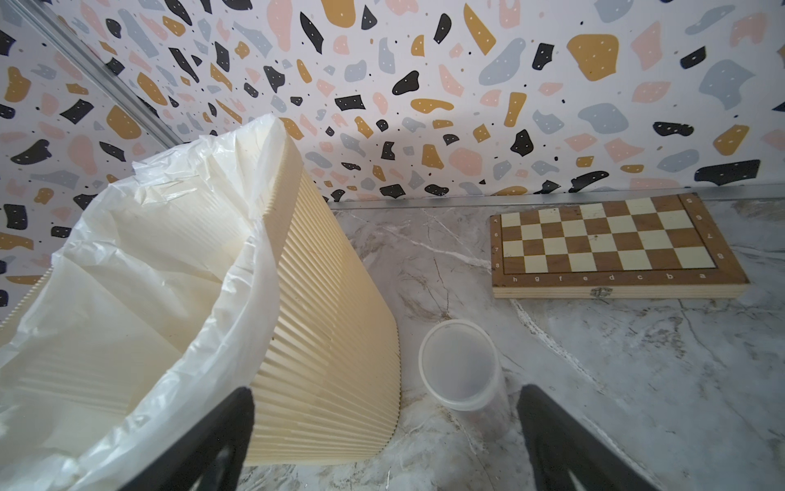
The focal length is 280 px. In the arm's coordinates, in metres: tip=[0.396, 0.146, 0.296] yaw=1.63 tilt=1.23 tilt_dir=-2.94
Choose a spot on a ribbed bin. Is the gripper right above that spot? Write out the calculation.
Ribbed bin: at (330, 340)
Going straight down, the gripper lands at: (486, 477)
Error right in the image ≈ -0.077 m
Error up in the image ≈ 0.065 m
Image right, in the arm's axes = (cos(yaw), sin(yaw)) = (cos(1.63), sin(1.63)) = (-0.059, 0.998)
Image up, in the arm's axes = (-sin(yaw), cos(yaw)) = (-0.998, -0.059)
Move = error right × image right + error up × image up = -0.077 × (-0.059, 0.998) + 0.065 × (-0.998, -0.059) = (-0.060, -0.081) m
Target = tip + move = (0.396, 0.146) + (-0.060, -0.081) = (0.336, 0.065) m
Distance to move = √((-0.060)² + (-0.081)²) = 0.101 m
Lined up (within 0.02 m)? 0.101 ≥ 0.02, so no
